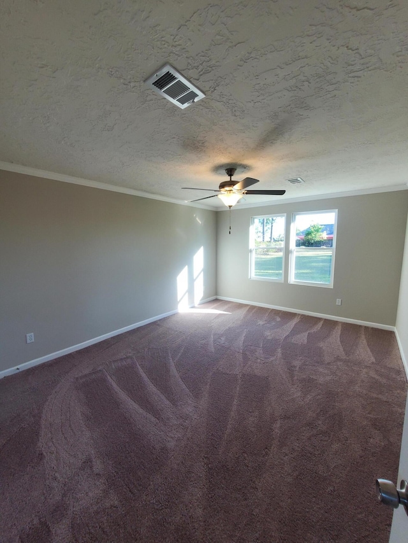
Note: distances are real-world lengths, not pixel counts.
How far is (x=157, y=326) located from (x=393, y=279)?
430cm

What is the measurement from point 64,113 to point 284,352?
3569 millimetres

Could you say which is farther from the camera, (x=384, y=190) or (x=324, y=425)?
(x=384, y=190)

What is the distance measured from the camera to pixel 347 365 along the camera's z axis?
114 inches

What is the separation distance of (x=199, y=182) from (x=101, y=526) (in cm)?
366

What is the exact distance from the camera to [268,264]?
5.38m

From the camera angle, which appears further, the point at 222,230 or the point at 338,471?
the point at 222,230

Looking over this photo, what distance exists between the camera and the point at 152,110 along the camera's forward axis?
5.23 feet

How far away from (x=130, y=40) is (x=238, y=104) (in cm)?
76

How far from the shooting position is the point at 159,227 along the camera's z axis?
4.47 meters

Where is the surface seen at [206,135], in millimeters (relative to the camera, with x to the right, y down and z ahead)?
(20, -1204, 1975)

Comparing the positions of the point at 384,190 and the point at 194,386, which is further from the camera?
the point at 384,190

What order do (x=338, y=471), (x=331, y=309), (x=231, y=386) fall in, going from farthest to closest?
(x=331, y=309) → (x=231, y=386) → (x=338, y=471)

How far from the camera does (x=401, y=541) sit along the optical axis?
61 cm

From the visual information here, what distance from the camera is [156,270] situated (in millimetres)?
4484

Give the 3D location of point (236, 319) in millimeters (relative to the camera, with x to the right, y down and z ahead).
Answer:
(663, 998, 4590)

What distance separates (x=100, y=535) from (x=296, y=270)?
15.9 feet

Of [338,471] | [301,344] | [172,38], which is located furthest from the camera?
[301,344]

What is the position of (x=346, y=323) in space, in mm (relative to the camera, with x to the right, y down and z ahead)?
(2763, 1014, 4320)

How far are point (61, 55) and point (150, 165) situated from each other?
1.60 meters

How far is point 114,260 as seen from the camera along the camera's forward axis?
375 cm

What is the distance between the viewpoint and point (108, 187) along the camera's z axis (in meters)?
3.57

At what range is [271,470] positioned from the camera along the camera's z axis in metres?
1.55
